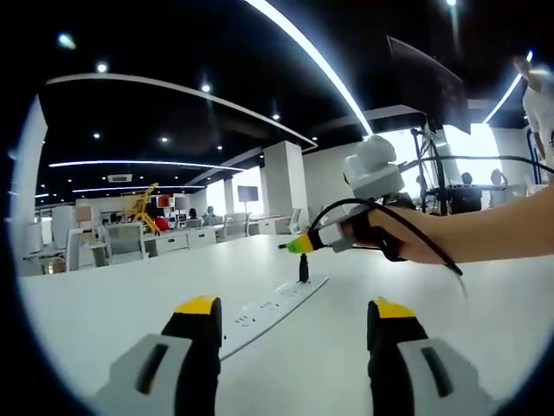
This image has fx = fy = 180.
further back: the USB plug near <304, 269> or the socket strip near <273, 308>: USB plug
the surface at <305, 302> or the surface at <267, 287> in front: surface at <305, 302>
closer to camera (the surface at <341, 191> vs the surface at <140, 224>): surface at <140, 224>
